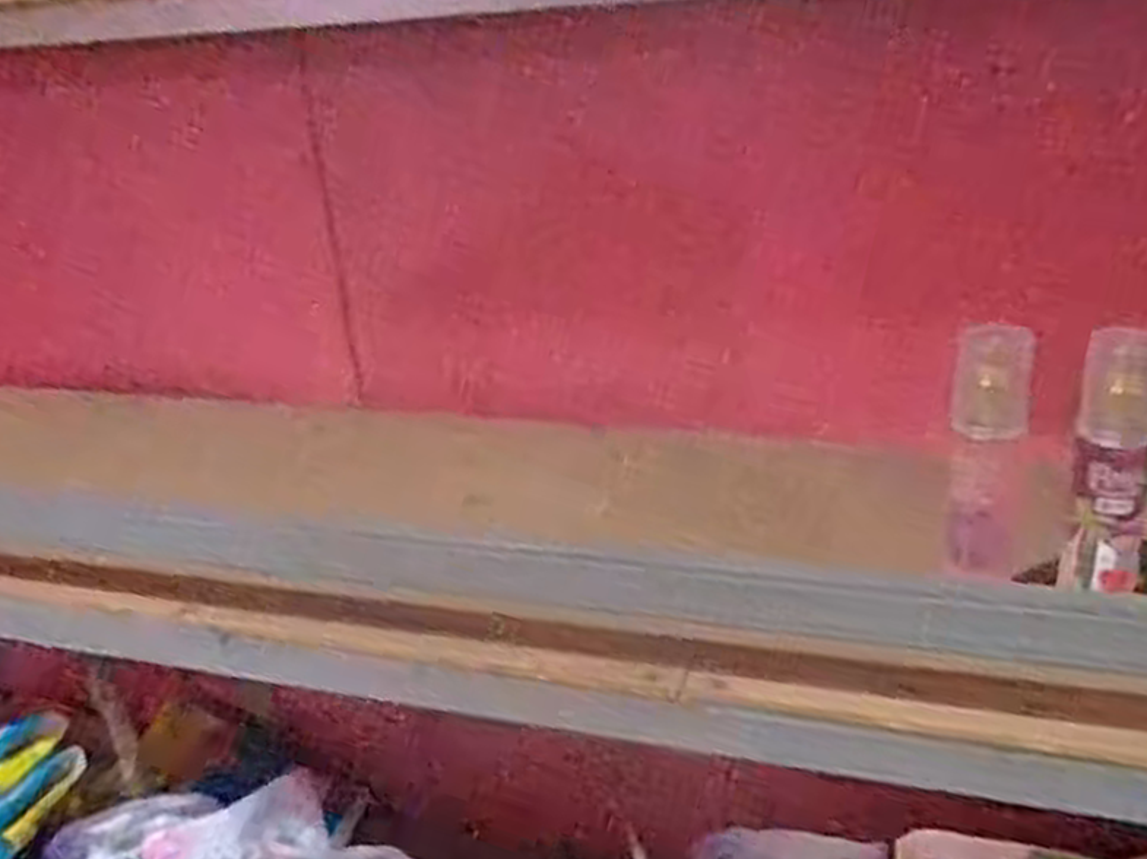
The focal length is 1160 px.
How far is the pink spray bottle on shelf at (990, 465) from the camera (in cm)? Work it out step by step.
Opposite edges: (996, 323), (977, 576)
Real size ≈ 12.6 cm
Size in pixels = √((996 − 977)² + (576 − 323)²) = 254 px
Depth = focal length × real size ÷ size in pixels = 1160 × 12.6 ÷ 254 = 57.5 cm
